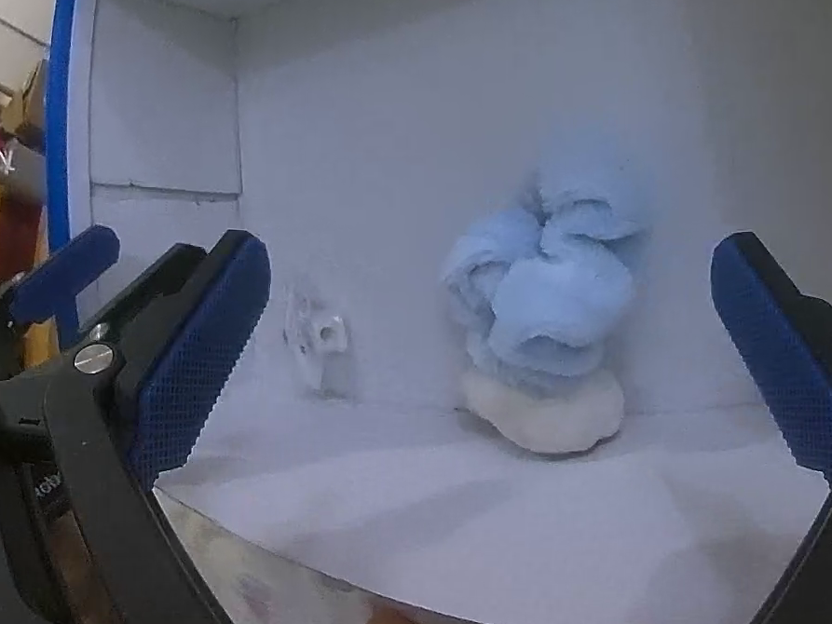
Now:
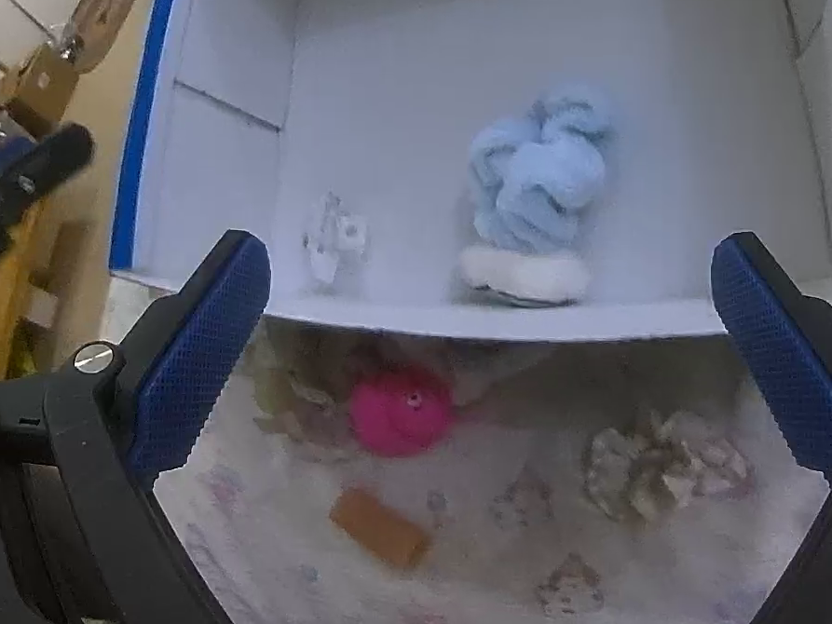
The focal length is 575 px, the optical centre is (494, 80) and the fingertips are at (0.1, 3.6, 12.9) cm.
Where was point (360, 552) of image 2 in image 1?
out of view
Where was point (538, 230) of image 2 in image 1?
[549, 374]
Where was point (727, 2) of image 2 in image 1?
out of view
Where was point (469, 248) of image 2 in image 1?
[467, 372]
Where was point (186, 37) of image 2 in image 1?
[94, 127]
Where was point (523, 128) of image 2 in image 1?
[516, 231]
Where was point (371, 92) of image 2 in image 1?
[329, 149]
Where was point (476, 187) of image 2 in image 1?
[463, 309]
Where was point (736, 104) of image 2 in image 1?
[809, 151]
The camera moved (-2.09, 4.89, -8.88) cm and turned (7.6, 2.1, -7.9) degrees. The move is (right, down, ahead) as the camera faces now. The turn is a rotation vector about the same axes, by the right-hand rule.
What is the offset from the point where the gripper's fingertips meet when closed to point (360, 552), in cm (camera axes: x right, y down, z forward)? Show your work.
Match in image 1: out of view, so can't triangulate
Depth by eye ≈ 20.3 cm
Right of the camera ≈ -6.5 cm
Down from the camera ≈ 23.0 cm
Offset = (right, down, depth) − fingertips = (-6.5, 23.0, 20.3) − (0.1, 3.6, 12.9) = (-6.6, 19.4, 7.4) cm
Would the fingertips close on that exact spot? no
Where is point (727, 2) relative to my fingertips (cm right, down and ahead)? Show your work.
Match in image 1: out of view, so can't triangulate
Depth by eye ≈ 27.8 cm
Right of the camera ≈ 12.0 cm
Down from the camera ≈ -4.1 cm
Offset = (right, down, depth) − fingertips = (12.0, -4.1, 27.8) − (0.1, 3.6, 12.9) = (11.9, -7.7, 14.9) cm
Would the fingertips close on that exact spot? no
